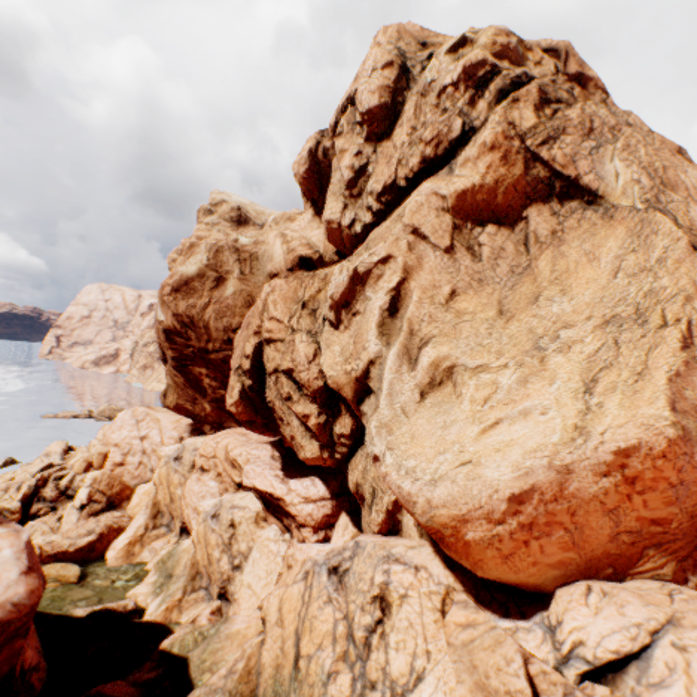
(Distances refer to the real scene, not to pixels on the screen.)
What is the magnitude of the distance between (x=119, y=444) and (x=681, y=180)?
154 feet

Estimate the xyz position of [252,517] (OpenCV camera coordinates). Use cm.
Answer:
(-563, 994, 2747)

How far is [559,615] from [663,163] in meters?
19.3

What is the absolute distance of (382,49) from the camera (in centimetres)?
2198

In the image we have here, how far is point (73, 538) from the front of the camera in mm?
36045

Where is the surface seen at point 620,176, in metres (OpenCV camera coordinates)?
(11.21, -7.05, 19.97)

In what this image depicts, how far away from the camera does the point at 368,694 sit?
43.0ft

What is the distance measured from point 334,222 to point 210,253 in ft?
42.0

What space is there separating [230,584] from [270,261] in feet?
64.0

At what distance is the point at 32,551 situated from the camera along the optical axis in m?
14.6

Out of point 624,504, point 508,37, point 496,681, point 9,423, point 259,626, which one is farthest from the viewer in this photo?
point 9,423

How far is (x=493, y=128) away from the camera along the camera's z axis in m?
19.1

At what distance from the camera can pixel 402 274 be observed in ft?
57.5

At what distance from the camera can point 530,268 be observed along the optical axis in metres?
18.6

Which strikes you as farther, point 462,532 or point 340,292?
point 340,292

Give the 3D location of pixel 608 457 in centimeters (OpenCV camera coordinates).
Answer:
(695, 294, 1254)

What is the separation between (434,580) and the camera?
14.8 m

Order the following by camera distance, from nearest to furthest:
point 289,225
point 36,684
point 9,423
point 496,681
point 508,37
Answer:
point 496,681, point 36,684, point 508,37, point 289,225, point 9,423

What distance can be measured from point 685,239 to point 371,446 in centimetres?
1359

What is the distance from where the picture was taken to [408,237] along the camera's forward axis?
18.4 m

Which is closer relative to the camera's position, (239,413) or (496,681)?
(496,681)

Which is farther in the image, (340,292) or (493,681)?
(340,292)

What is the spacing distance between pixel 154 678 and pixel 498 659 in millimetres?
13835
